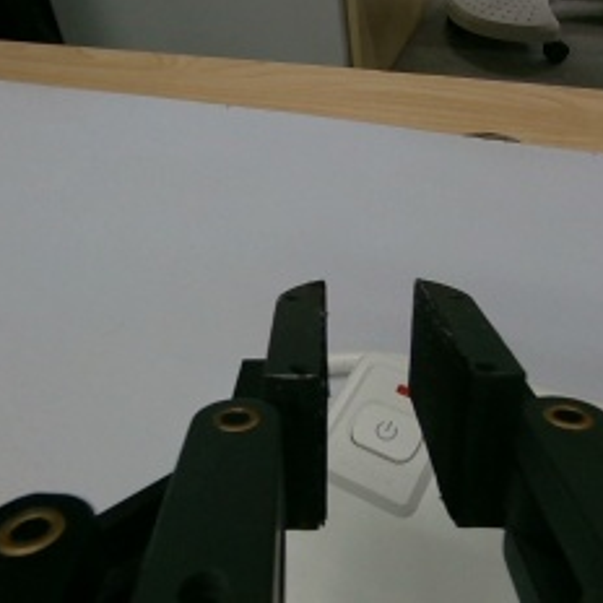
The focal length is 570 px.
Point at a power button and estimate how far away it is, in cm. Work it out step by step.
Pixel: (385, 427)
Endpoints: (379, 453), (395, 412)
Size in pixels = sqrt((395 - 379)**2 + (453 - 412)**2) = 44 px
Actual size ~ 1.2 cm
Depth = focal length * actual size / size in pixels = 570 * 1.2 / 44 = 15.5 cm
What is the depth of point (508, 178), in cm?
25.9
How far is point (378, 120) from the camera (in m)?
0.34
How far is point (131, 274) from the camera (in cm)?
24.5
